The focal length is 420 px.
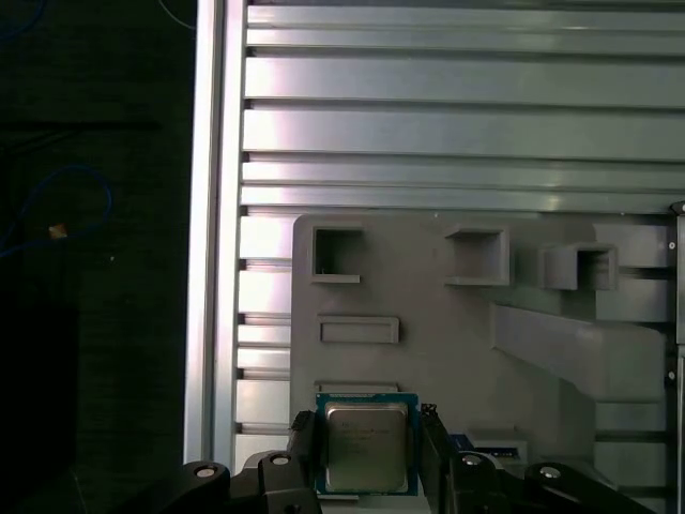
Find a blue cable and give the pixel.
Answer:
(64, 214)

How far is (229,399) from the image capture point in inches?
12.15

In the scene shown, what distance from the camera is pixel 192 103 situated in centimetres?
118.2

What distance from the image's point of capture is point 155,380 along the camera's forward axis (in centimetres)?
116.1

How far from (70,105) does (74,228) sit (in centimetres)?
35.4

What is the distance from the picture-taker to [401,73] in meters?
0.313

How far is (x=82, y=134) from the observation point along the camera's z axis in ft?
3.908

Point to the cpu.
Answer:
[365, 446]

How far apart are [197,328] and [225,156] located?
12.8 cm

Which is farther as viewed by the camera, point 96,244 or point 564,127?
point 96,244

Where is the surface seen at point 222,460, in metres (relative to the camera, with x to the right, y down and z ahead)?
(-0.088, 0.145, 0.307)

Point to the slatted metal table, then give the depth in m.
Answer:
[450, 106], 0.313 m

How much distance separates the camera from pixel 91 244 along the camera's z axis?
3.867 feet

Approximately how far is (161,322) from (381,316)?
102.3 centimetres

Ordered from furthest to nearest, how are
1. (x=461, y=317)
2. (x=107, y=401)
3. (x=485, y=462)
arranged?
1. (x=107, y=401)
2. (x=461, y=317)
3. (x=485, y=462)

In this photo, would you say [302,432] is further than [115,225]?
No

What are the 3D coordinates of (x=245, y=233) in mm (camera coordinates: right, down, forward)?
(-72, -21, 312)

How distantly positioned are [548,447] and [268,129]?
30.7cm

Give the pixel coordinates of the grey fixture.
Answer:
(428, 320)

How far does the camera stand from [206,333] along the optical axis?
310 mm

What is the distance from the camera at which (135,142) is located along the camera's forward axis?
3.893 ft
